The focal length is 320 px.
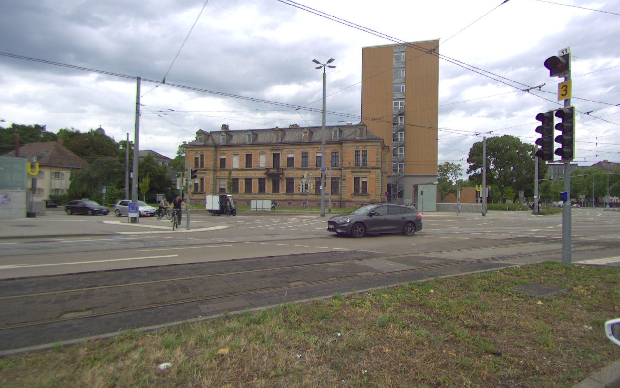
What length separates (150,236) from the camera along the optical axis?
12330 mm

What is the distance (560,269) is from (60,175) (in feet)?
259

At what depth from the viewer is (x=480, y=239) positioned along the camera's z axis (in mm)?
12664

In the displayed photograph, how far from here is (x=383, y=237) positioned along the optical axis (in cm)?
1274

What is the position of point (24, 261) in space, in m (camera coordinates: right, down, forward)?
(-6.58, 1.42, 7.26)

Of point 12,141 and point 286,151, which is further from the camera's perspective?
point 12,141

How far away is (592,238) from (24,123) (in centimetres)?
10131

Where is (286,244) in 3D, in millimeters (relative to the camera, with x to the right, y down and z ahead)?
(-849, 1509, 10439)

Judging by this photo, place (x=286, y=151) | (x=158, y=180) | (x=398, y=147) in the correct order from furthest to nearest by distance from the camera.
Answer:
(x=398, y=147) → (x=158, y=180) → (x=286, y=151)

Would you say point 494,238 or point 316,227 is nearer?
point 494,238

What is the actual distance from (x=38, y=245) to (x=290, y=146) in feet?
152

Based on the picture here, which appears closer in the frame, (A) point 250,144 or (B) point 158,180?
(A) point 250,144

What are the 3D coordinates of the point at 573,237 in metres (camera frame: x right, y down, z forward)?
(11.46, 1.74, 13.98)

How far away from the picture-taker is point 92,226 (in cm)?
1531

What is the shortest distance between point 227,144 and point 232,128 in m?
4.39

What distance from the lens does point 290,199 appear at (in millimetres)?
54561

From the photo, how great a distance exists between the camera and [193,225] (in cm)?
1781

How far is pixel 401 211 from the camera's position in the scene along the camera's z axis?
14.8 metres

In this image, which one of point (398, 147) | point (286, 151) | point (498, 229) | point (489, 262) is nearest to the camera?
point (489, 262)

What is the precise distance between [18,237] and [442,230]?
18533 millimetres

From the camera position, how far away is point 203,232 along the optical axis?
46.1ft

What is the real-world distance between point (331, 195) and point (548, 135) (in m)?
45.9

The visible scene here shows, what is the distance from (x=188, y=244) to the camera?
10.4 metres
